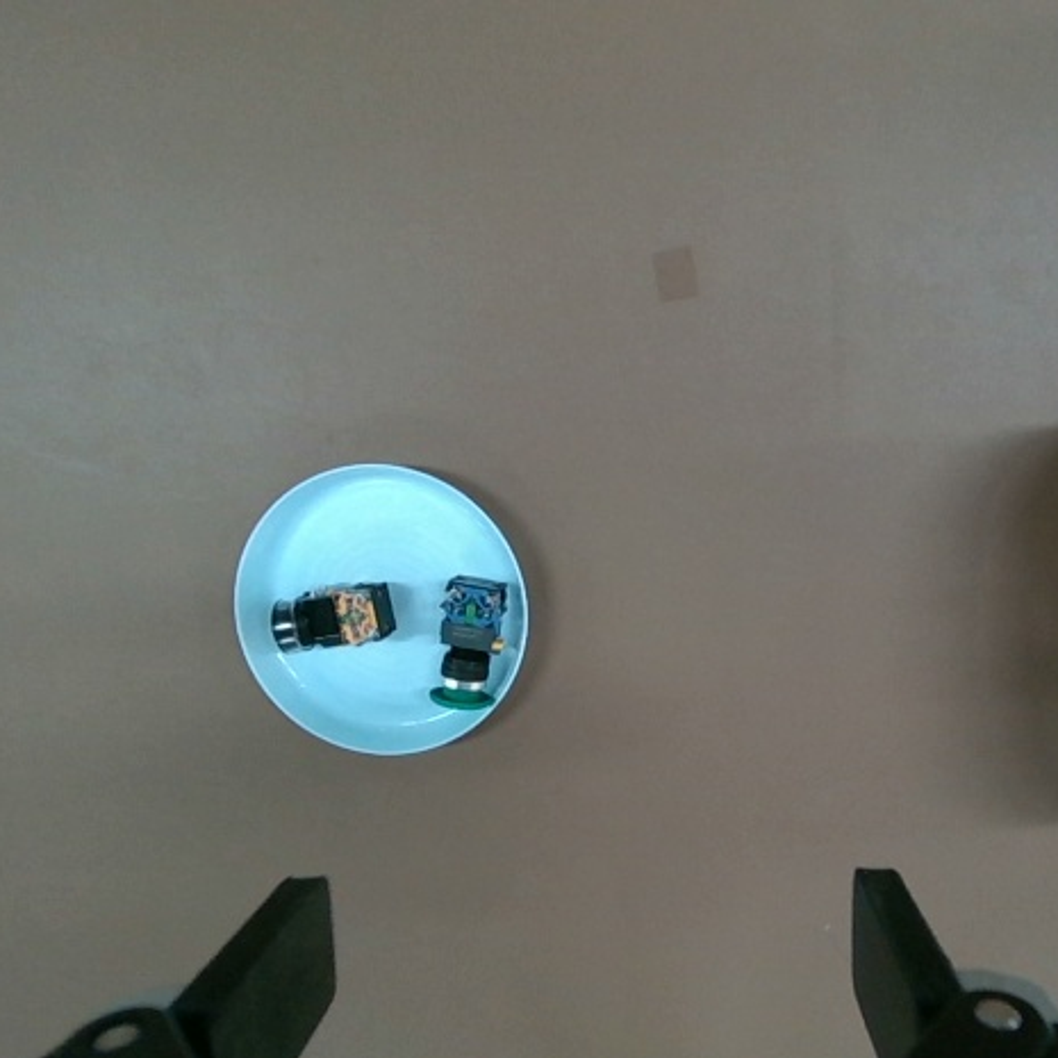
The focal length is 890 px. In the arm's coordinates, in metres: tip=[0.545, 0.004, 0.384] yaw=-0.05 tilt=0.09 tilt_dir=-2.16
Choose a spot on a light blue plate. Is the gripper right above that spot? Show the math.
Light blue plate: at (360, 524)
Spot straight below the gripper: (666, 551)
Gap right in the picture ~ -0.193 m
Gap up in the picture ~ 0.019 m
Picture right, in the arm's axes = (cos(yaw), sin(yaw)) = (cos(-0.05), sin(-0.05)) = (0.999, -0.050)
Picture up, in the arm's axes = (-sin(yaw), cos(yaw)) = (0.050, 0.999)
Move = gap right * picture right + gap up * picture up = -0.193 * (0.999, -0.050) + 0.019 * (0.050, 0.999) = (-0.192, 0.029) m
Goal = tip + move = (0.545, 0.004) + (-0.192, 0.029) = (0.353, 0.033) m
Distance to move = sqrt((-0.192)**2 + 0.029**2) = 0.194 m
Lined up (within 0.02 m)? 0.194 >= 0.02, so no
